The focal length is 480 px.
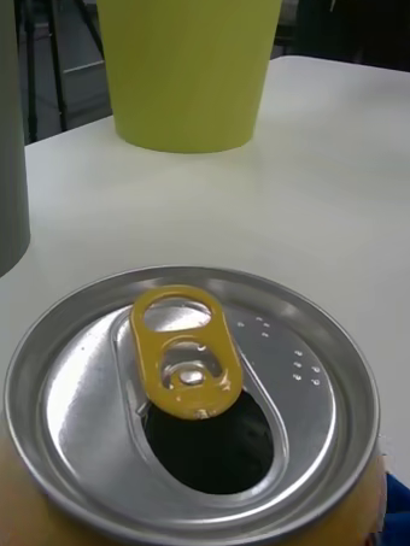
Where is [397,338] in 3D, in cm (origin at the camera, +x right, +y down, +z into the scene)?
(11.1, 3.8, 27.7)

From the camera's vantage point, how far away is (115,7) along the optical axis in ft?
1.408

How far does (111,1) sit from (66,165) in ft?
0.488

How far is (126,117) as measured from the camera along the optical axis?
0.503m

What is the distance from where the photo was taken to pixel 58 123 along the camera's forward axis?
105.89 inches

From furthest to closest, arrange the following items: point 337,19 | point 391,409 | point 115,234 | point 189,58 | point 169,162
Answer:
point 337,19, point 169,162, point 189,58, point 115,234, point 391,409

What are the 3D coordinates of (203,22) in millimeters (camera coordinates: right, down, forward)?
(-2, -216, 422)

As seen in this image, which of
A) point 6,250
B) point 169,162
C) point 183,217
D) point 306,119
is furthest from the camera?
point 306,119

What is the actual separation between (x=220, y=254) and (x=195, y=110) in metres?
0.199

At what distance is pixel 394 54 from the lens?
142.9 cm

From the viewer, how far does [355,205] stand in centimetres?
42.1

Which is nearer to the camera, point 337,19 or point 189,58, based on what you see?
point 189,58

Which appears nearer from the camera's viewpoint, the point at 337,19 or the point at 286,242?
the point at 286,242

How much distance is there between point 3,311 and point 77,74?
3.724m

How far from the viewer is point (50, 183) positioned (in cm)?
42.4

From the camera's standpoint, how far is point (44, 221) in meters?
0.366

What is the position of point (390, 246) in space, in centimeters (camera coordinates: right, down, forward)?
(13.9, -2.0, 36.6)

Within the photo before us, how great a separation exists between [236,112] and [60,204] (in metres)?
0.211

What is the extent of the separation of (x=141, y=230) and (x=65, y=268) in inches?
2.85

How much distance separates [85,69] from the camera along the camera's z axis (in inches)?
136.03

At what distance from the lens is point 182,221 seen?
380 millimetres

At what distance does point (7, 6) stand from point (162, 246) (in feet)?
0.554
